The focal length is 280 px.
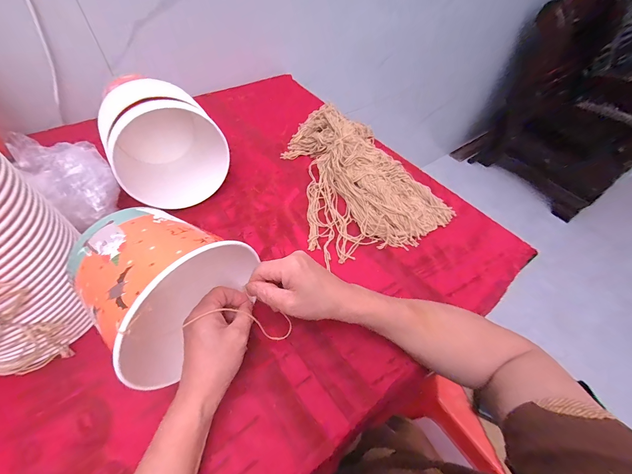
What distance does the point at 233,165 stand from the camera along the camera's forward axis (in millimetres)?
561

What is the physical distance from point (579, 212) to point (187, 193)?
2110 mm

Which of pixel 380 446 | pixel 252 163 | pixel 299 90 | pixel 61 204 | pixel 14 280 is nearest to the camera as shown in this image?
pixel 14 280

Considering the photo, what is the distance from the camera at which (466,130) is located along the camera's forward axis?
1.786 m

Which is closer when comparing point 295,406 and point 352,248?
point 295,406

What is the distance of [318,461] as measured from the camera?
0.925ft

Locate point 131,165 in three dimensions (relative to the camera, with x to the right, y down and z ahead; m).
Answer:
(-0.309, -0.119, 0.469)

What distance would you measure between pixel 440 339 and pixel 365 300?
92 millimetres

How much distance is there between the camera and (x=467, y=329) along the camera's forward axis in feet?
1.073

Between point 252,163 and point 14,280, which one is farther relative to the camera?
point 252,163

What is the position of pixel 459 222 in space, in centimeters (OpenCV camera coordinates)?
(25.3, -2.5, 49.6)

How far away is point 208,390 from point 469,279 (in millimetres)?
379

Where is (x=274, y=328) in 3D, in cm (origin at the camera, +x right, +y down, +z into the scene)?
(-5.3, 11.6, 35.9)

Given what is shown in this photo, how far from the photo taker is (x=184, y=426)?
0.811 feet

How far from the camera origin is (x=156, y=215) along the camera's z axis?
31.4cm

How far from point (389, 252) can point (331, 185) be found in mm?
172

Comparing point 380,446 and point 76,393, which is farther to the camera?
point 380,446

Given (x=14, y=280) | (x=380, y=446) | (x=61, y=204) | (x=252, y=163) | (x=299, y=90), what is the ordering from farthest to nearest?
(x=299, y=90) > (x=252, y=163) > (x=380, y=446) > (x=61, y=204) > (x=14, y=280)

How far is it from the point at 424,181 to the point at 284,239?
1.042 ft

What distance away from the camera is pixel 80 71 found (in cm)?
59.1

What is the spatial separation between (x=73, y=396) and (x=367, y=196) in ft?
1.580

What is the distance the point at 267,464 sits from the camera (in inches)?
10.91

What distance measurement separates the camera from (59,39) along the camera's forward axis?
54.7 centimetres
